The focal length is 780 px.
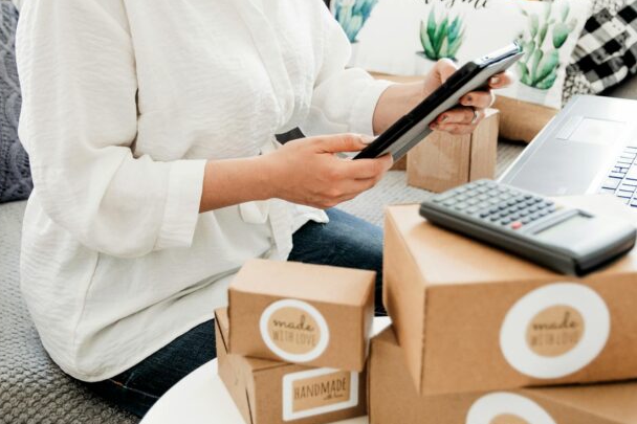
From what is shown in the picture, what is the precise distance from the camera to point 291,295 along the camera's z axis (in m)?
0.66

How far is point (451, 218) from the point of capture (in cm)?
62

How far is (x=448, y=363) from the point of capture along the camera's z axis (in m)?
0.58

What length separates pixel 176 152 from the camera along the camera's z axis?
909 mm

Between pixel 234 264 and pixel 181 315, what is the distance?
0.10 meters

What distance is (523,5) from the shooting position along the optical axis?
1.65m

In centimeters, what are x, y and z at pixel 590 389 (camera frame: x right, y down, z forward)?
(21, 14, 60)

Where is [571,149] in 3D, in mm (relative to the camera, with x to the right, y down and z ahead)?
(339, -84, 1048)

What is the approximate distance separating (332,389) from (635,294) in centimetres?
27

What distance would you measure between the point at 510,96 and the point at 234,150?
0.93 m

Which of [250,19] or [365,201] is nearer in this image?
[250,19]

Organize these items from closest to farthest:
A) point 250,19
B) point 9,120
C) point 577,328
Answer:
point 577,328
point 250,19
point 9,120

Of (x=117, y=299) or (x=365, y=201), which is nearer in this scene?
(x=117, y=299)

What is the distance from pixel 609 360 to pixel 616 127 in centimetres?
61

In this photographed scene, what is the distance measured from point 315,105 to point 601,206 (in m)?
0.60

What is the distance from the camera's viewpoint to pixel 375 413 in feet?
2.27

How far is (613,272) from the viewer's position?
560 millimetres

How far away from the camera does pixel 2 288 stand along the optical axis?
119cm

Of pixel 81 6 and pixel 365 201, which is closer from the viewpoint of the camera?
pixel 81 6

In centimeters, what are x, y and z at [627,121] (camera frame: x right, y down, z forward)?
(45, -13, 114)

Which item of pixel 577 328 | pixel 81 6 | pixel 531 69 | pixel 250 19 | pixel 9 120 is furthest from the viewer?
pixel 531 69

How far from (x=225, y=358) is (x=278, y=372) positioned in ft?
0.33

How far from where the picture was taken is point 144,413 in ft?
3.12
